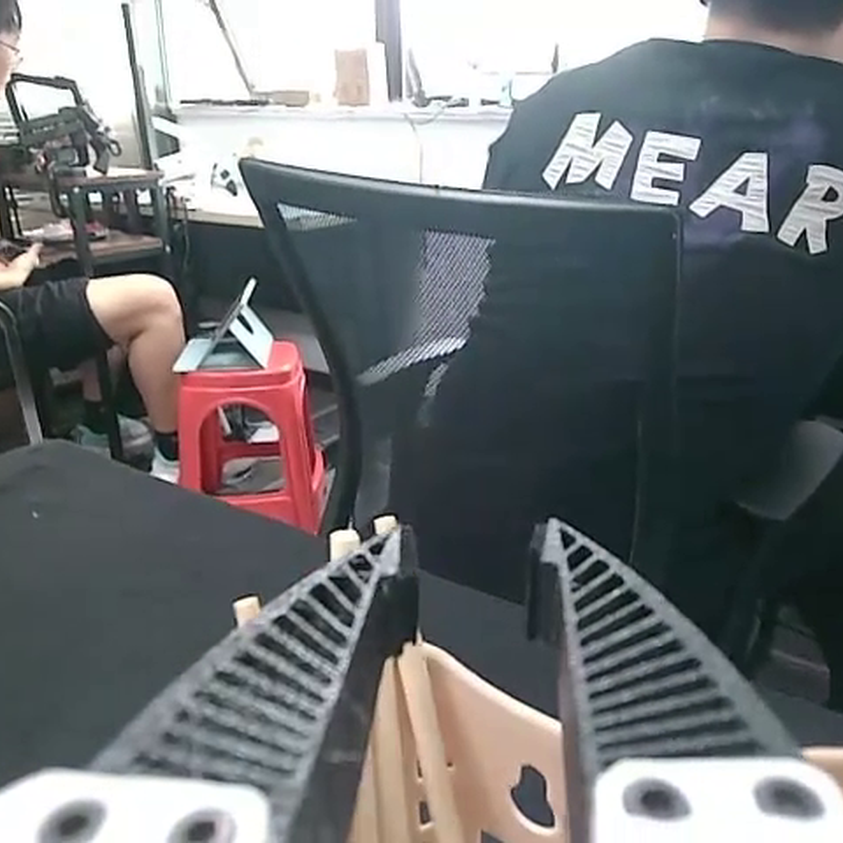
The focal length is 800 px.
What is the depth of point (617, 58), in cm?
76.0
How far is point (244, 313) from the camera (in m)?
1.70
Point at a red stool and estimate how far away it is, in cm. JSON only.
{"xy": [274, 390], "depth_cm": 155.5}
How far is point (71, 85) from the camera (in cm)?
190.2
